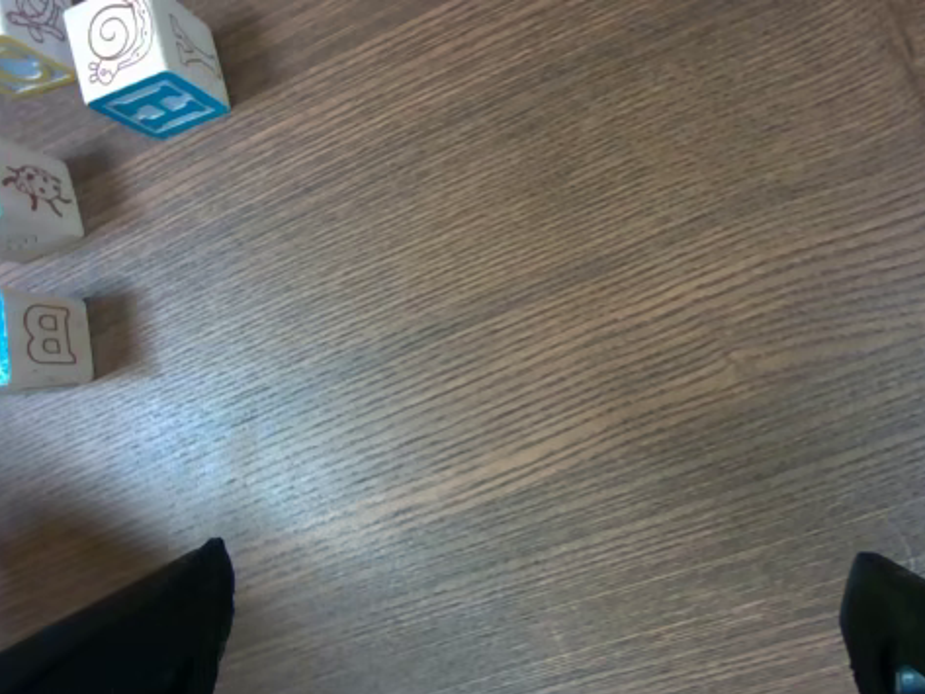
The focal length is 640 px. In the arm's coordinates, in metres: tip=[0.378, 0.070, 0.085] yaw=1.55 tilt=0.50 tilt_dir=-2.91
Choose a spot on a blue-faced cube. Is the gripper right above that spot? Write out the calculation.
Blue-faced cube: pixel (6, 339)
Where the gripper would land: (583, 482)
Error right in the image ≈ -0.170 m
Error up in the image ≈ 0.042 m
Image right, in the arm's axes = (cos(yaw), sin(yaw)) = (cos(1.55), sin(1.55)) = (0.021, 1.000)
Image up, in the arm's axes = (-sin(yaw), cos(yaw)) = (-1.000, 0.021)
Move = error right × image right + error up × image up = -0.170 × (0.021, 1.000) + 0.042 × (-1.000, 0.021) = (-0.046, -0.169) m
New position = tip + move = (0.378, 0.070) + (-0.046, -0.169) = (0.332, -0.099) m
Length of the move = √((-0.046)² + (-0.169)²) = 0.175 m
Lined up (within 0.02 m)? 0.175 ≥ 0.02, so no
